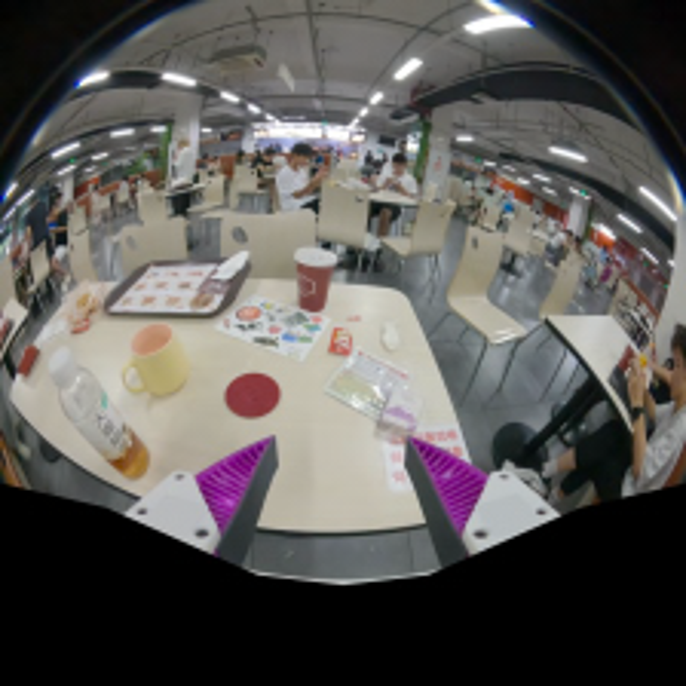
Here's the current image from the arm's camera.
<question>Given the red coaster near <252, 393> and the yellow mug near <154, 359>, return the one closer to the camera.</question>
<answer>the yellow mug</answer>
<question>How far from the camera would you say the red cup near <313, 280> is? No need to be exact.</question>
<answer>55 centimeters</answer>
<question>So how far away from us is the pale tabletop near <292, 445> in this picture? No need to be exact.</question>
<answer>35 centimeters</answer>
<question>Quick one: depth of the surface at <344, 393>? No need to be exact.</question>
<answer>43 centimeters</answer>
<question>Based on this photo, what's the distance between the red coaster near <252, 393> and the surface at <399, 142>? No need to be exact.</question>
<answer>817 centimeters</answer>
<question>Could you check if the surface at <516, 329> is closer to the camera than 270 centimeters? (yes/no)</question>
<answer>yes</answer>
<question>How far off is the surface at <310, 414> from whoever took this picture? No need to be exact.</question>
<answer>40 centimeters</answer>
